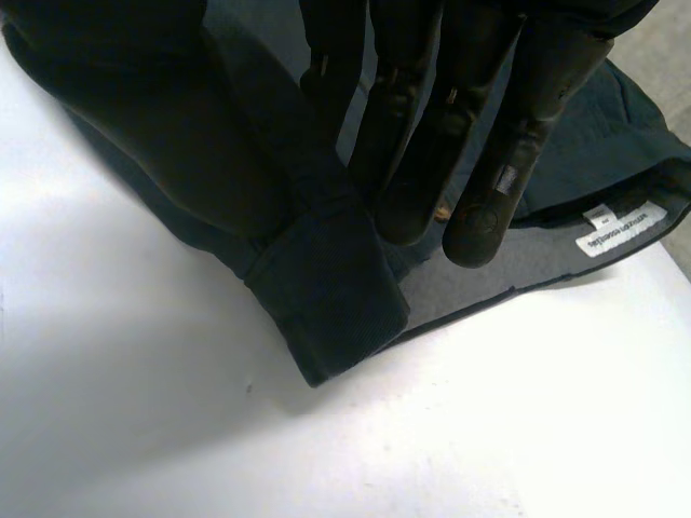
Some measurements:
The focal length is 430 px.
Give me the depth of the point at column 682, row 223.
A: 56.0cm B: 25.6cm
A
